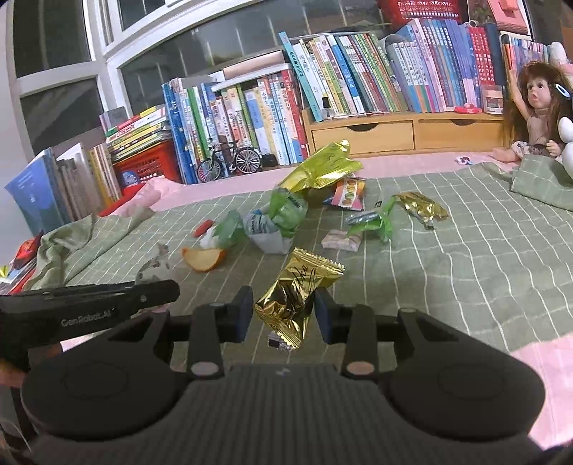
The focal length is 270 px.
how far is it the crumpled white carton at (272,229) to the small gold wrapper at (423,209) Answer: about 183 millimeters
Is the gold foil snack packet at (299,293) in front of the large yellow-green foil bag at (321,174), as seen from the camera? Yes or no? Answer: yes
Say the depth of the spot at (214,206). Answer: about 501 millimeters
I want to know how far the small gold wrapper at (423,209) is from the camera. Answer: about 292 millimeters
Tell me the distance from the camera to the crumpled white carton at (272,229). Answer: about 293 millimeters
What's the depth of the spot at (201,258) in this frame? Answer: about 310 millimeters
